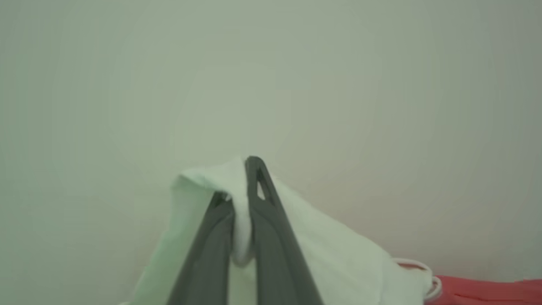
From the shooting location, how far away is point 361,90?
259mm

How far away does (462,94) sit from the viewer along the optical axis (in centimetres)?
35.1

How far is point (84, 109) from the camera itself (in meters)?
0.150

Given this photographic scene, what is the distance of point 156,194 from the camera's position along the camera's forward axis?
0.175 meters

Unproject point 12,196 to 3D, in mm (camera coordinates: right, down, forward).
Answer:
(-159, 27, 143)

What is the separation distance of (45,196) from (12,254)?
1.82 inches

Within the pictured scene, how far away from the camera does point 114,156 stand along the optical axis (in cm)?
16.1

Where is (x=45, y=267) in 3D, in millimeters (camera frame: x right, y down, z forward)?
(-151, 78, 157)

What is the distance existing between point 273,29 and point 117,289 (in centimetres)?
21.6

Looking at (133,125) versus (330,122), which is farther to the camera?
(330,122)

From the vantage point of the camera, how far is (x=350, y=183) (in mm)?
246

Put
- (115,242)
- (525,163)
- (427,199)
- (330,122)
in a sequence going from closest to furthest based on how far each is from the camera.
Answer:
1. (115,242)
2. (330,122)
3. (427,199)
4. (525,163)

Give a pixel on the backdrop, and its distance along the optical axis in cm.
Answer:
(53, 87), 14.2 cm

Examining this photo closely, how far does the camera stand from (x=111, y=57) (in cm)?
15.0

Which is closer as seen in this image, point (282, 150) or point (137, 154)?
point (137, 154)

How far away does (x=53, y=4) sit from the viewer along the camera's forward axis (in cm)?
13.4

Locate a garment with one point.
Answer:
(345, 273)

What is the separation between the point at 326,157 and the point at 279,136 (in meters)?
0.049

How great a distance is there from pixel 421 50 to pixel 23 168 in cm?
38.0
